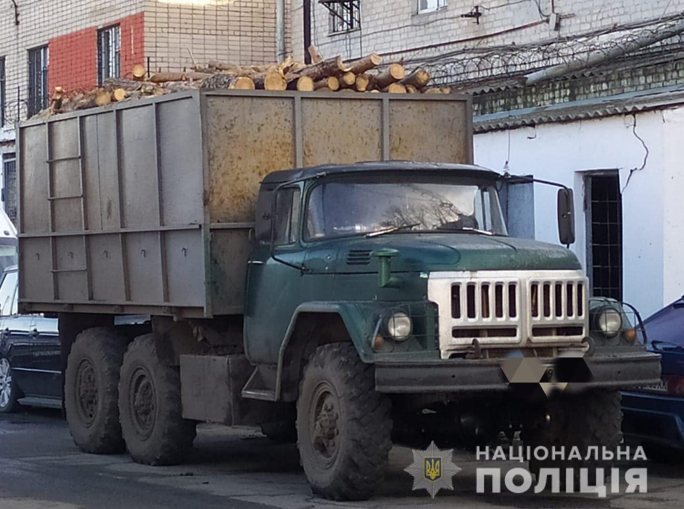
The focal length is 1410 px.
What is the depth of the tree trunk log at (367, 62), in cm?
1219.5
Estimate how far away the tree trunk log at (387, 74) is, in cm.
1237.5
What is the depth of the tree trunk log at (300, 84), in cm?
1189.8
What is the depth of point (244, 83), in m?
11.719
